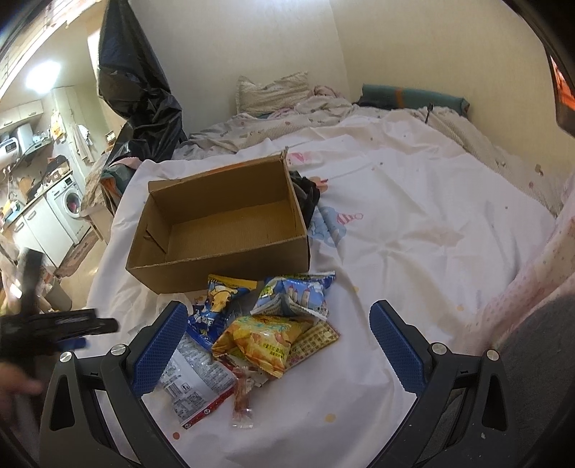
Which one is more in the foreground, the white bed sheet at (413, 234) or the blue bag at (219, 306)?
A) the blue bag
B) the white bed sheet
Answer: A
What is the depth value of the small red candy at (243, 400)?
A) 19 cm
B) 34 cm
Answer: A
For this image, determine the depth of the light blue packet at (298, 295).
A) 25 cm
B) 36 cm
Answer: A
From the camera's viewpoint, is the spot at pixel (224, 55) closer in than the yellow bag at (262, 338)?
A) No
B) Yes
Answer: A
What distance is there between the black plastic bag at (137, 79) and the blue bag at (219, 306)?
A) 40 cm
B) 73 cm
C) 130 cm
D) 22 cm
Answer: C
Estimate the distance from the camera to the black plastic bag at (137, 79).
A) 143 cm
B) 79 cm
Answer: B
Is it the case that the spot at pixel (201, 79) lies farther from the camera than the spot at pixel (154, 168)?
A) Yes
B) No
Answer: A
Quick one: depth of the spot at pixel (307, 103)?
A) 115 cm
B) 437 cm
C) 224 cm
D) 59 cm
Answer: A
